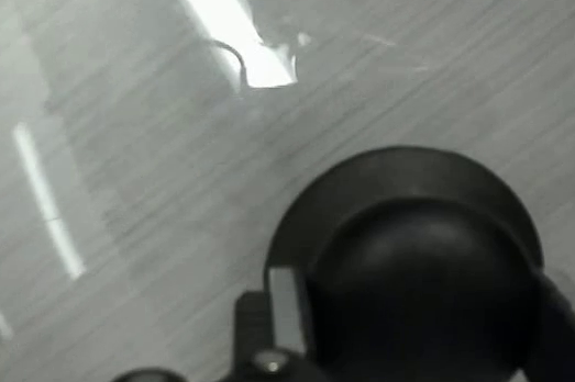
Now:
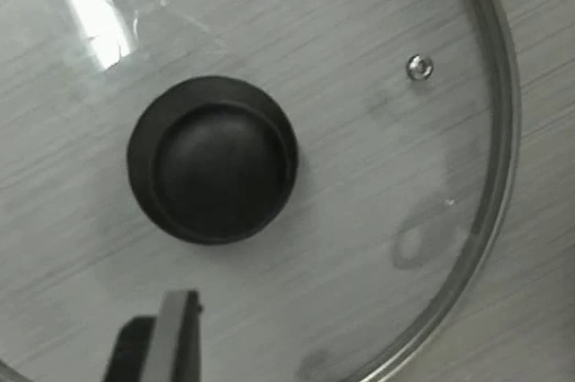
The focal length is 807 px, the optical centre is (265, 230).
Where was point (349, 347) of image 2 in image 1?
out of view
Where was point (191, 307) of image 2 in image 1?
on the gripper
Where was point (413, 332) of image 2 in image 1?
out of view
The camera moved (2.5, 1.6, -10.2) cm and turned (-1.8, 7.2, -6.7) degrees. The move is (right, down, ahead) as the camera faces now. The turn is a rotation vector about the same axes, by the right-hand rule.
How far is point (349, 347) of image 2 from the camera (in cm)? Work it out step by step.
In image 1: out of view, so can't triangulate
Depth by eye ≈ 34.9 cm
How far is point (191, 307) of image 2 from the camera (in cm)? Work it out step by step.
In image 1: it moves with the camera, so can't triangulate
Depth by eye ≈ 14.9 cm
